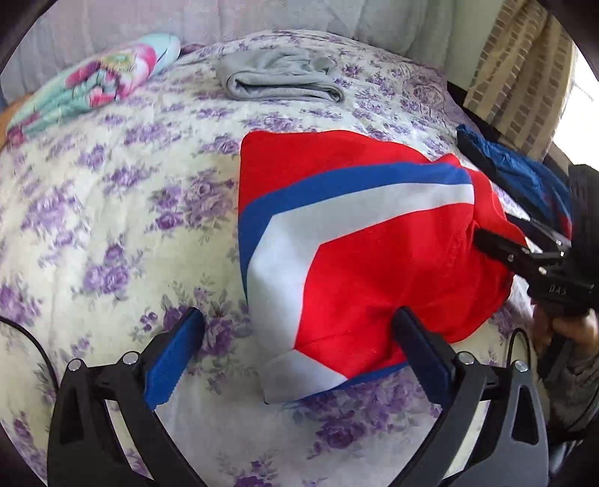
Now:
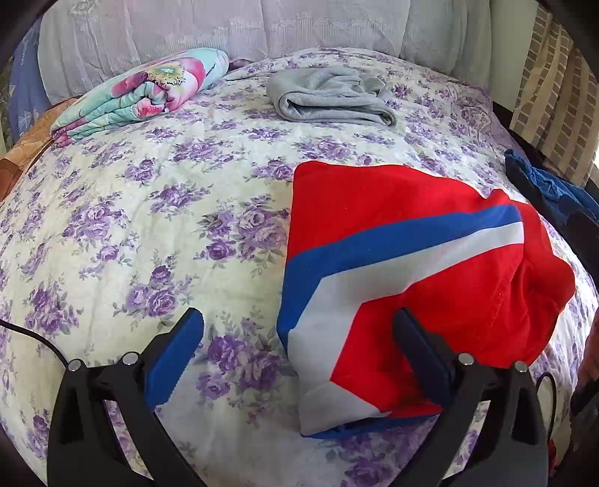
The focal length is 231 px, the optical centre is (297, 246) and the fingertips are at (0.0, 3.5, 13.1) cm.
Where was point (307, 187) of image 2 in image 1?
[254, 153]
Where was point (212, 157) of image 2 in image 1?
[160, 138]
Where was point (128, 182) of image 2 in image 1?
[81, 169]
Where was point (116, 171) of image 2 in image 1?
[69, 160]
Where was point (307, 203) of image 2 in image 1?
[253, 167]
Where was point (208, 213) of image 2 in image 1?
[157, 189]
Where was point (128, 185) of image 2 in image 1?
[81, 171]
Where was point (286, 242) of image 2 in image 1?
[232, 207]
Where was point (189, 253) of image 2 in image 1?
[140, 228]
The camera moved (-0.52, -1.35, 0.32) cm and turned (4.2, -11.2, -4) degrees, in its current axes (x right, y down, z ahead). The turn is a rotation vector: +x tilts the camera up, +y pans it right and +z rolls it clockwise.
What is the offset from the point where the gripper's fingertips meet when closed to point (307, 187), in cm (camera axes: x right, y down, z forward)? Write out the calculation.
In image 1: (254, 153)
Lens distortion: too large to triangulate
Depth by eye ~ 16.3 cm
Right of the camera ~ 0.8 cm
Down from the camera ~ -4.3 cm
Offset = (right, down, depth) - fingertips = (0.8, -4.3, 16.3) - (0.0, 3.5, 13.1) = (0.8, -7.8, 3.2) cm
Between the fingers? no
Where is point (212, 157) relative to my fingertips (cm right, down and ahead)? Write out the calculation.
In image 1: (160, 138)
Lens distortion: too large to triangulate
Depth by eye ~ 24.1 cm
Right of the camera ~ -9.9 cm
Down from the camera ~ -10.3 cm
Offset = (right, down, depth) - fingertips = (-9.9, -10.3, 24.1) - (0.0, 3.5, 13.1) = (-9.9, -13.8, 11.0) cm
Between the fingers? no
